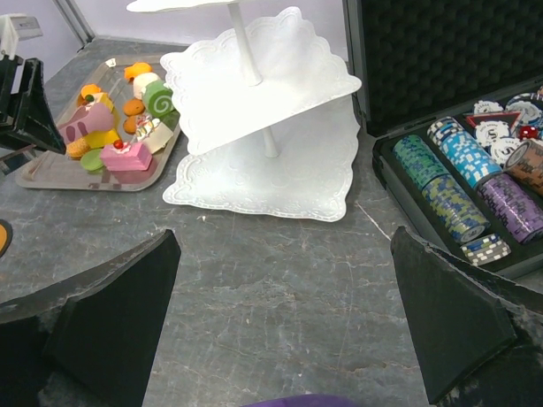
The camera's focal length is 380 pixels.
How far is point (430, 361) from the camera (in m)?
0.111
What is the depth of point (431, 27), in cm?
41.0
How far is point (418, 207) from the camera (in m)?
0.407
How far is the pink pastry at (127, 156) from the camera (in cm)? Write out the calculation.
Actual span ≈ 7.4 cm
Edges: (100, 156), (151, 156)
Apparent span = 151 - 100 = 51 px
Depth = focal length * actual span / apparent span = 380 * 7.4 / 51 = 55.1 cm
